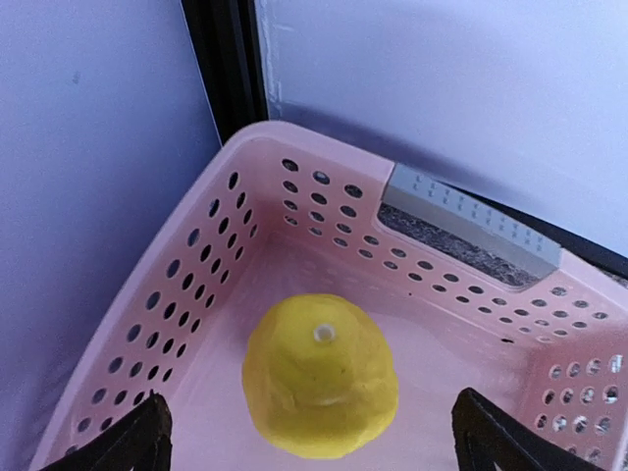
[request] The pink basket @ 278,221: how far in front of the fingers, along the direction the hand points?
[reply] 11.4 centimetres.
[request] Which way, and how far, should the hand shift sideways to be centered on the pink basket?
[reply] Left: 1.9 centimetres.
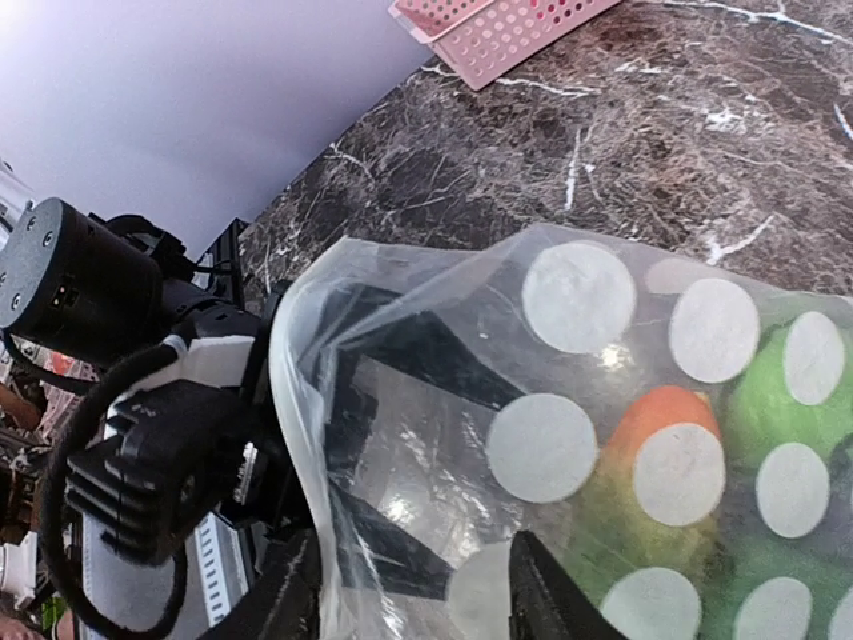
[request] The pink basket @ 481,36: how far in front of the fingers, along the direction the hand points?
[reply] 40.8 centimetres.
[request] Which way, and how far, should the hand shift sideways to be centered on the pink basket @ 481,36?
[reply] Right: 6.4 centimetres.
